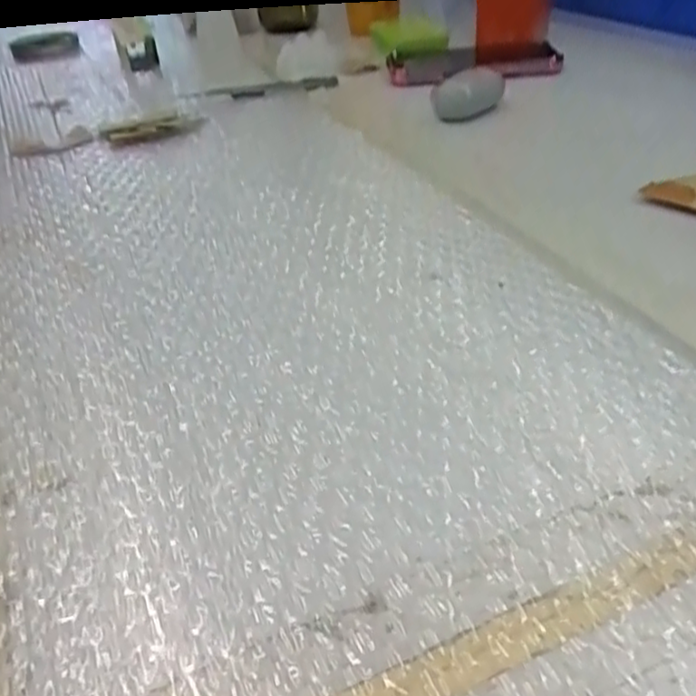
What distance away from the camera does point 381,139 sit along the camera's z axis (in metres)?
0.649

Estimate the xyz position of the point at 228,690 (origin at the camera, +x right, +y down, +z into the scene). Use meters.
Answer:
(-0.032, 0.091, 0.189)

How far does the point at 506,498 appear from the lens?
0.771 feet

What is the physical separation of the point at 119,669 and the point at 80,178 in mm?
379

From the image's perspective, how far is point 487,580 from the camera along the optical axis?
212 millimetres

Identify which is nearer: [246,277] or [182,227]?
[246,277]

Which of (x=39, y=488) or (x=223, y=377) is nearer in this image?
(x=39, y=488)

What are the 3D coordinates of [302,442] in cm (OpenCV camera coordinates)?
(-1.7, 3.5, 26.3)

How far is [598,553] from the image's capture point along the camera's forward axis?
216 millimetres

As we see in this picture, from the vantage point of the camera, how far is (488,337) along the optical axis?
30.7 centimetres

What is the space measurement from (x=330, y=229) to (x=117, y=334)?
0.135 metres

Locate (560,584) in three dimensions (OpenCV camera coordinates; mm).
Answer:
(62, 69, 209)

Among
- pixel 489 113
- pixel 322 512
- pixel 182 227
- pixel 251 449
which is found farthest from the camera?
pixel 489 113

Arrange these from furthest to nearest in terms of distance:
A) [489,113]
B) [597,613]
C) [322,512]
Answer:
[489,113] → [322,512] → [597,613]

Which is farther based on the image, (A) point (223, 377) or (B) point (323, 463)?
(A) point (223, 377)

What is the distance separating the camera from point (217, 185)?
0.462m

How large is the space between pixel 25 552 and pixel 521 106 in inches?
19.77

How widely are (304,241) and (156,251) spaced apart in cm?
8.3

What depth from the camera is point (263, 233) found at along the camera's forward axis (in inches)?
15.61

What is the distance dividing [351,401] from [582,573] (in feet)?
0.345

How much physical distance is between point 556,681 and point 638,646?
25mm

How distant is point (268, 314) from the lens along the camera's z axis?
1.094 ft

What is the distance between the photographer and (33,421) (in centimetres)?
28.2
